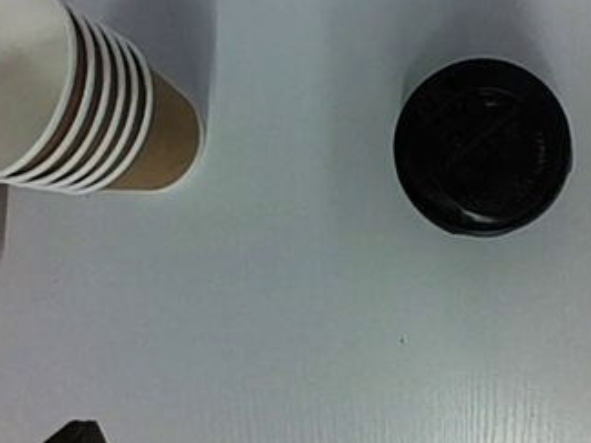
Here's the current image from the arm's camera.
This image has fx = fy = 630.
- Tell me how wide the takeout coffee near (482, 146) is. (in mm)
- Something like 87 mm.
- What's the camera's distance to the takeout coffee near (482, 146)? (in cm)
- The takeout coffee near (482, 146) sits about 30.2 cm away.
